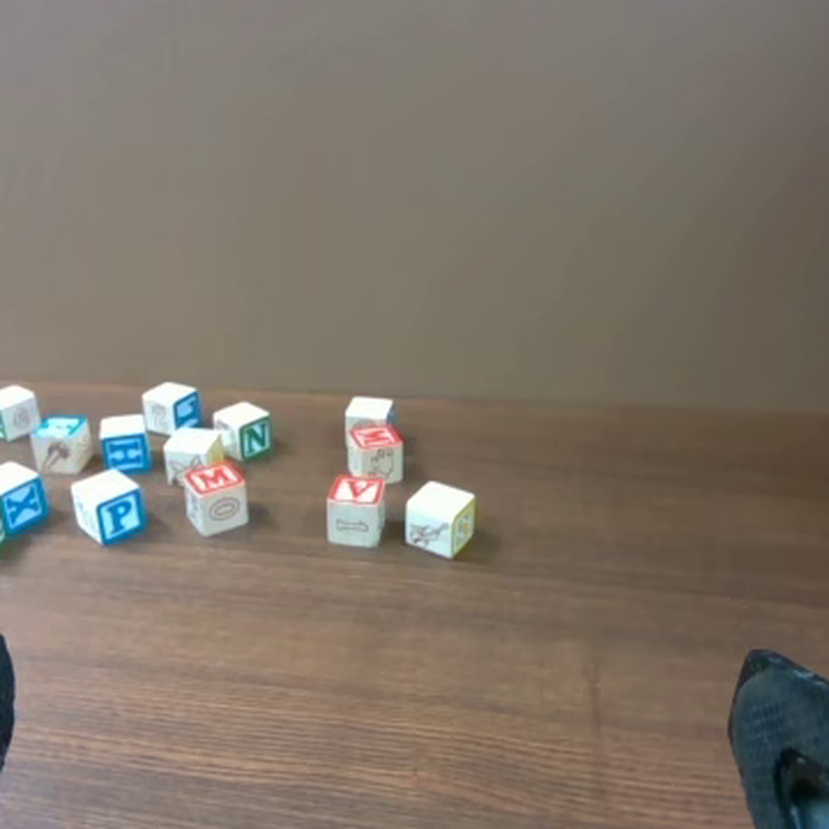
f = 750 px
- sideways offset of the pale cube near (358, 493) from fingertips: 1.1 centimeters left
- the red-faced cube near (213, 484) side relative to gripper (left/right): left
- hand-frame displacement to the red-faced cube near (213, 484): 9.8 centimeters left, 15.3 centimeters down, 31.5 centimeters forward
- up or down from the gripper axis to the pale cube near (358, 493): down
